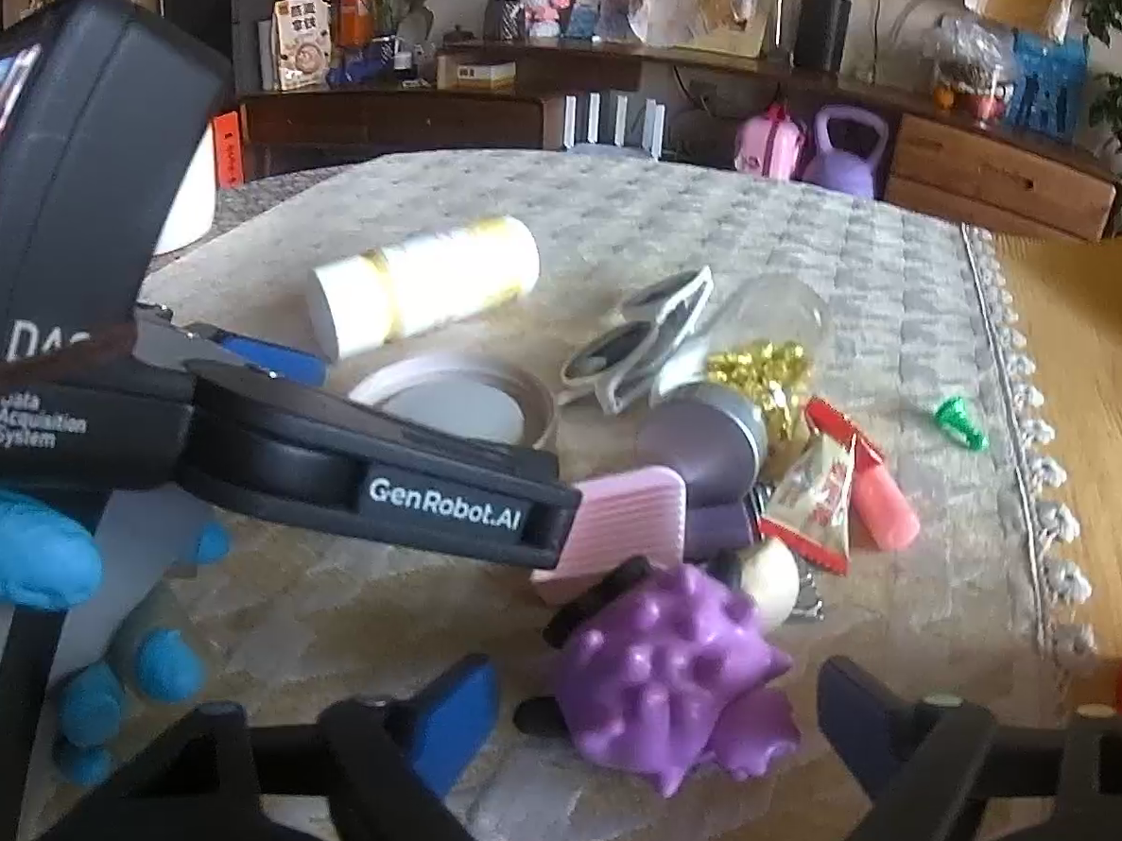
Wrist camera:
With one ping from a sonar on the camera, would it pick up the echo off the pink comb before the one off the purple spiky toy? no
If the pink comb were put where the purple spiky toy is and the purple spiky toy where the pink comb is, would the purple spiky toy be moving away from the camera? yes
